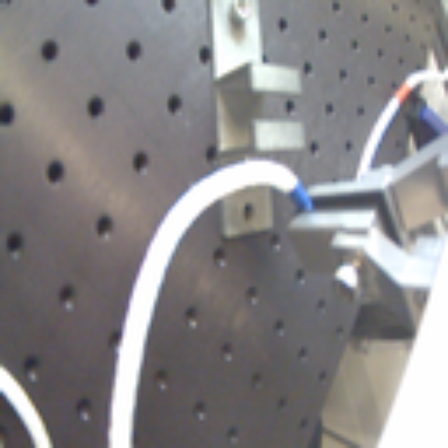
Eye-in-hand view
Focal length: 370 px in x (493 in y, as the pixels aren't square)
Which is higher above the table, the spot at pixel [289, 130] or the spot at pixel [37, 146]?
The spot at pixel [289, 130] is higher.
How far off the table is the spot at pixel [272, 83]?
Its height is 2.8cm.
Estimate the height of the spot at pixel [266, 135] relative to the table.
It's 2.8cm up.
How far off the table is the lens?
The camera is at 13.8cm.
